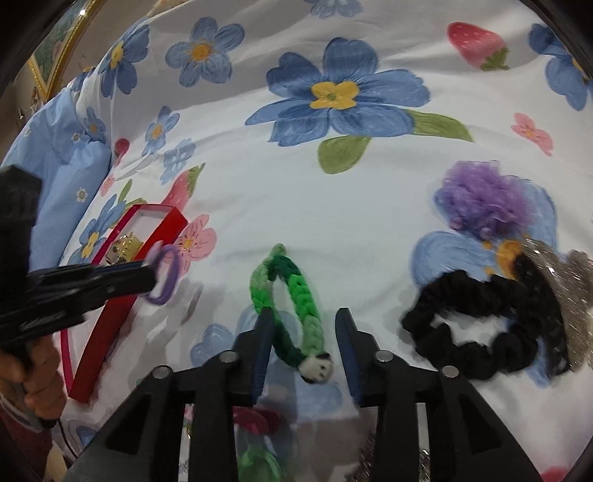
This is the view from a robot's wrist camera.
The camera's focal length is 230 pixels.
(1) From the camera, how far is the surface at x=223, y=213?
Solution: Somewhere near 227 mm.
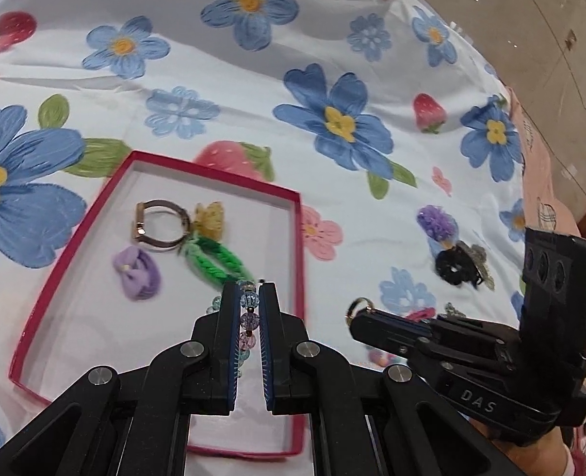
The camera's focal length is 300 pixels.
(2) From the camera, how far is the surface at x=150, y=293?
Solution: Somewhere near 235 mm.
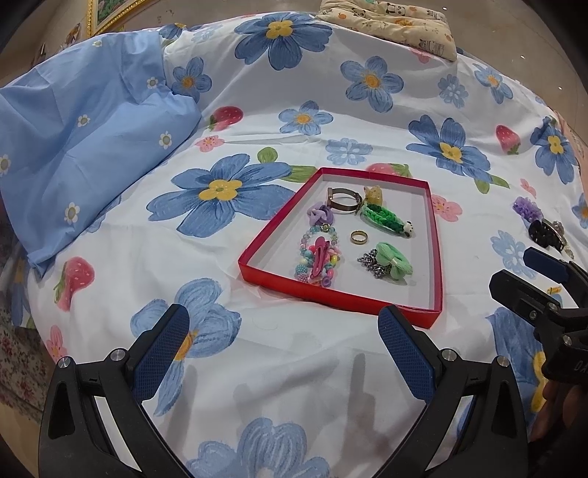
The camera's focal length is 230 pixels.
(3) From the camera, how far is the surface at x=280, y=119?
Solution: Somewhere near 561 mm.
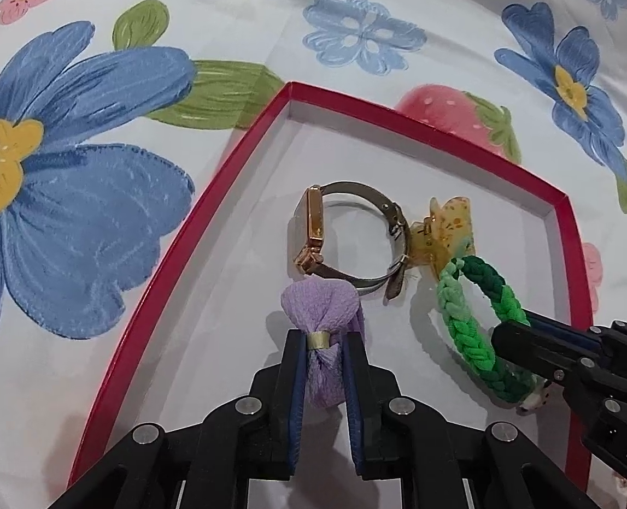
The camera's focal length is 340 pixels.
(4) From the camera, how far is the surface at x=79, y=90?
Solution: Somewhere near 161 mm.
